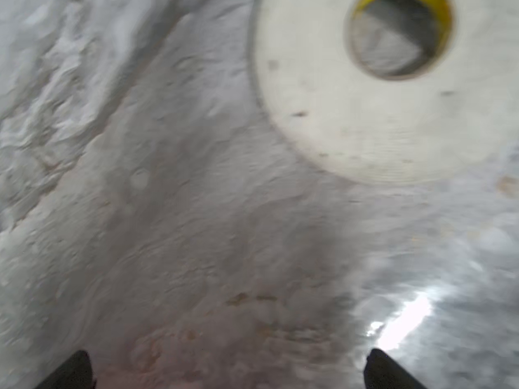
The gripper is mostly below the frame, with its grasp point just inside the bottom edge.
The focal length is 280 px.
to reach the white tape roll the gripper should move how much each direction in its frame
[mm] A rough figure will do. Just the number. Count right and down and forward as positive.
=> [61, -64, 57]
